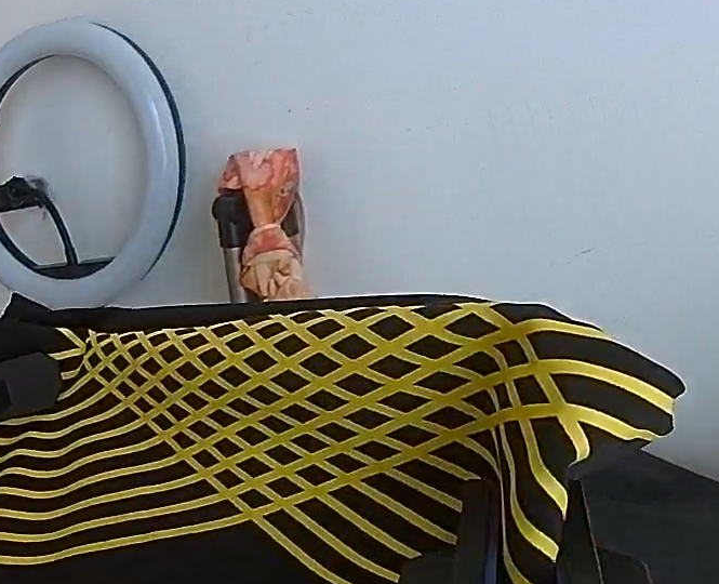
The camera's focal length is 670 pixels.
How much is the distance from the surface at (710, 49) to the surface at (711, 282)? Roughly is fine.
~6 inches

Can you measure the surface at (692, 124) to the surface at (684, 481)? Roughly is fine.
~10 inches

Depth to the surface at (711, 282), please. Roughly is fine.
~16 inches

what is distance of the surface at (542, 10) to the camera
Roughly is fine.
~15 inches

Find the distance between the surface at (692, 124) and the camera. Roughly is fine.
~15 inches

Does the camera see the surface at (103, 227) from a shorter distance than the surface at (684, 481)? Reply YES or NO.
NO

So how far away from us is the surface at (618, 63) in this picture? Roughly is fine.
~15 inches

